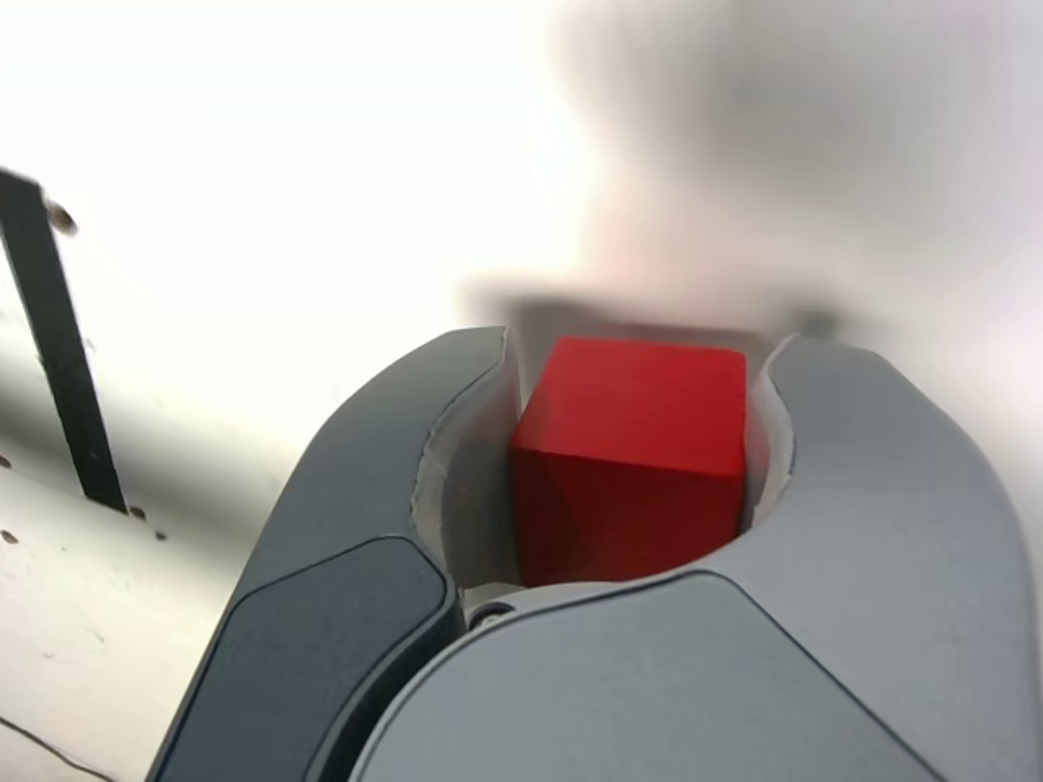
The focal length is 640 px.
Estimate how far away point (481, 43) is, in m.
0.126
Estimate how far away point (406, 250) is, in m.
0.159
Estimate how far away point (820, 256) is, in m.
0.134
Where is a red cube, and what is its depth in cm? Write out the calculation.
Location: (628, 456)
Endpoints: (510, 460), (743, 466)
Apparent size = √((743 - 510)² + (466 - 460)²) = 233 px
Real size ≈ 4.0 cm
Distance = focal length × real size / apparent size = 640 × 4.0 / 233 = 11.0 cm
